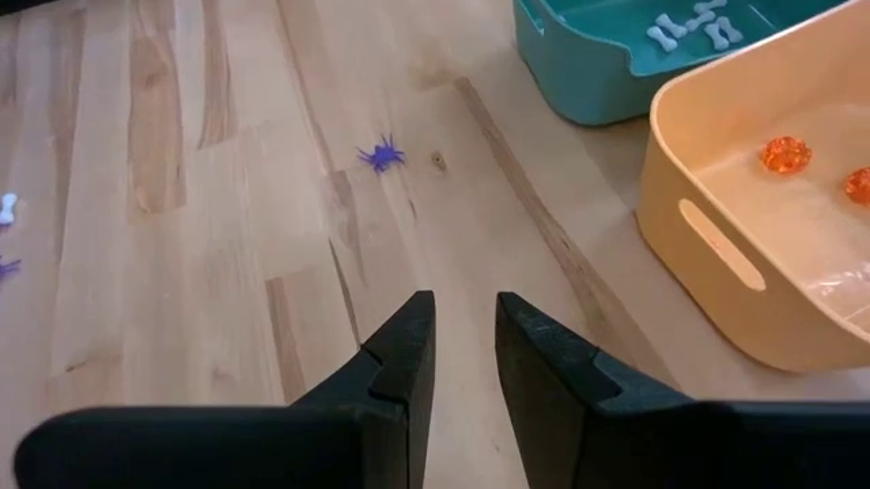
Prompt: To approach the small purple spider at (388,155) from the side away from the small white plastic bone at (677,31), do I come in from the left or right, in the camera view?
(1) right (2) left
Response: 2

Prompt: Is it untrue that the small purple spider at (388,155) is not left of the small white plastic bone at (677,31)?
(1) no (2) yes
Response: 2

